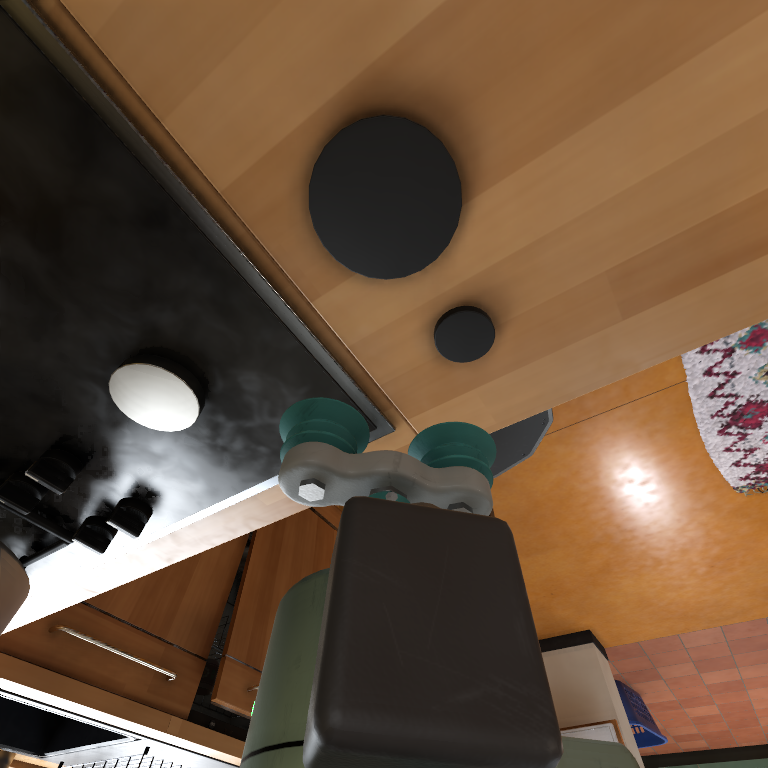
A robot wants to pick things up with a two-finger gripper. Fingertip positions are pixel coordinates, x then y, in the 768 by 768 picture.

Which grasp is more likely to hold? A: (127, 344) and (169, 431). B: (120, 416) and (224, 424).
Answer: A

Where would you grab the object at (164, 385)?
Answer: [[104, 358], [212, 421]]

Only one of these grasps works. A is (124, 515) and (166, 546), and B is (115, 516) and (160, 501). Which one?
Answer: B

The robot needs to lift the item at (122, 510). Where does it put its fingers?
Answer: [[110, 493], [157, 527]]

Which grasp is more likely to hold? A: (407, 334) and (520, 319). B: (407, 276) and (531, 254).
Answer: A

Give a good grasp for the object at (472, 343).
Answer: [[418, 343], [509, 320]]

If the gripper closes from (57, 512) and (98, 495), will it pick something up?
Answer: No

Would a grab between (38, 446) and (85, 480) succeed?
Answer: Yes

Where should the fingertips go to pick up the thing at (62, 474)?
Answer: [[24, 442], [94, 484]]

